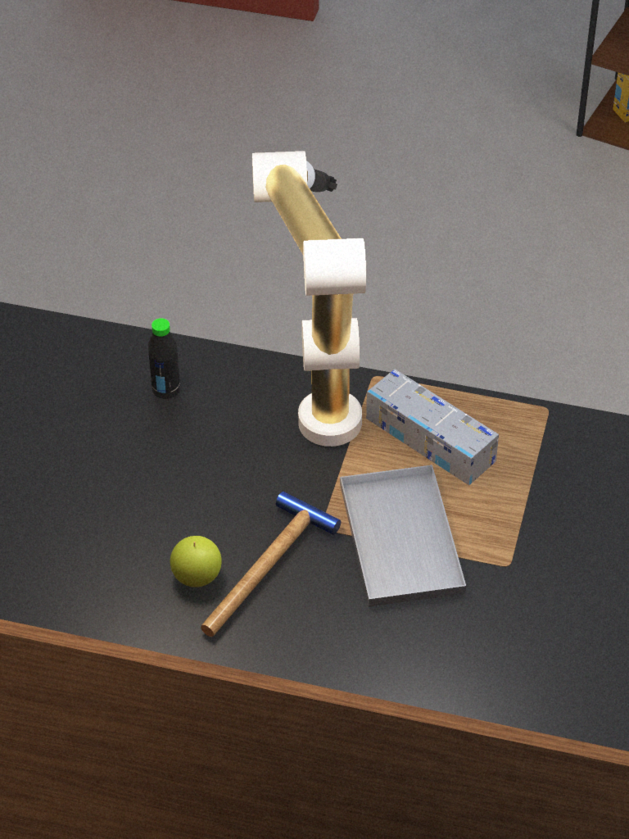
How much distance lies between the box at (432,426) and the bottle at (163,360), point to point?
0.47 metres

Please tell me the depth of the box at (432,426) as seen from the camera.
3.19 metres

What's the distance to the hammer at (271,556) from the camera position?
3.06 metres

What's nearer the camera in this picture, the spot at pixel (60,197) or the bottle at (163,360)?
The bottle at (163,360)

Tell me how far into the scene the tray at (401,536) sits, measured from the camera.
3.12 metres

